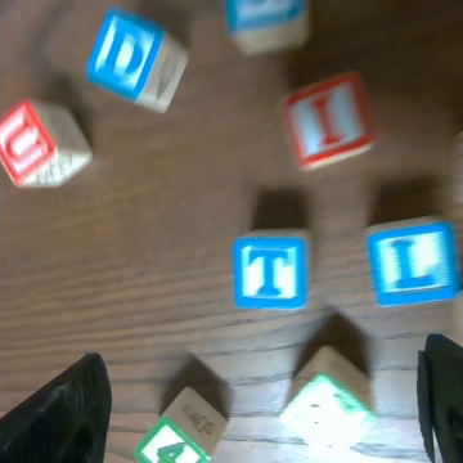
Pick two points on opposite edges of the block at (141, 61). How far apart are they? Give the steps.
Actual size ≈ 4.0 cm
Edge pixels: (96, 43), (180, 77)
Size in the image = √((180 − 96)² + (77 − 43)²) = 91 px
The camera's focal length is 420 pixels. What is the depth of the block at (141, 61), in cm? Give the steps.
Depth = focal length × actual size ÷ size in the image = 420 × 4.0 ÷ 91 = 18.5 cm
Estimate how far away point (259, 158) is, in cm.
20.4
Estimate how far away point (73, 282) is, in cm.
23.5
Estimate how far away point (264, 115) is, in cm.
20.1
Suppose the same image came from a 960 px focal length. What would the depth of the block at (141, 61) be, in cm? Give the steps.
Depth = focal length × actual size ÷ size in the image = 960 × 4.0 ÷ 91 = 42.2 cm
